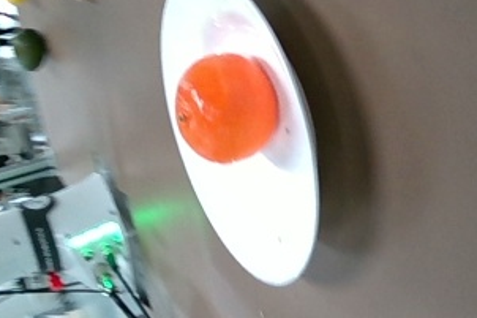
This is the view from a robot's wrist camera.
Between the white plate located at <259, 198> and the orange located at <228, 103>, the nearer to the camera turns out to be the orange.
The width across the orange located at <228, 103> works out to 7 centimeters.
